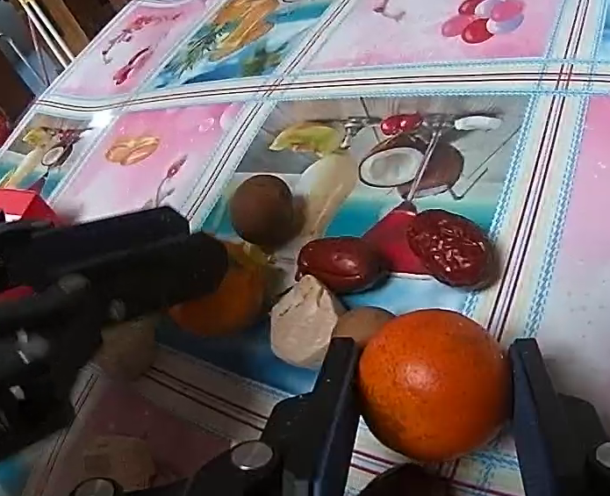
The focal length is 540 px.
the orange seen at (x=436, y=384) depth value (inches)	4
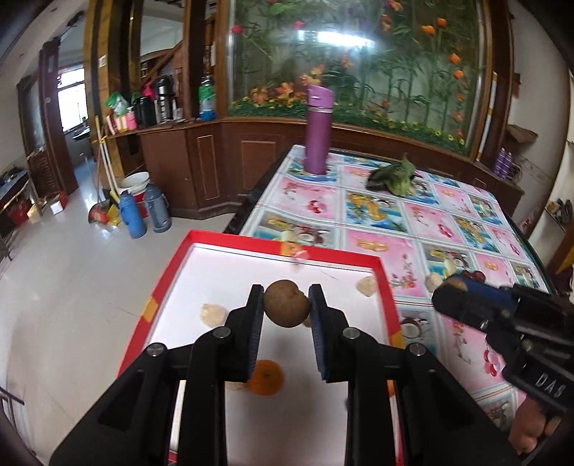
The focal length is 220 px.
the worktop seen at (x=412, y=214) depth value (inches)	17
